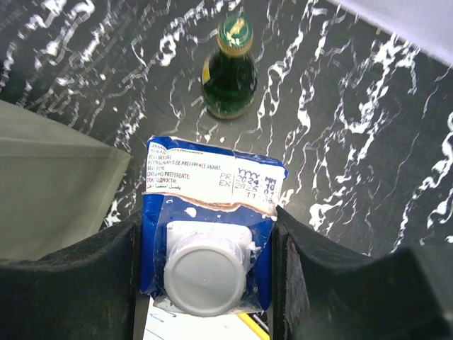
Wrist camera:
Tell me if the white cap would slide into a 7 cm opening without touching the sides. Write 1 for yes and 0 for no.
1
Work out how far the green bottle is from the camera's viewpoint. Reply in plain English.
As far as I can tell, the green bottle is 26.2 cm from the camera.
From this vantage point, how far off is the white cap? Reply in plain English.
From the viewpoint of this photo, the white cap is 9.5 cm away.
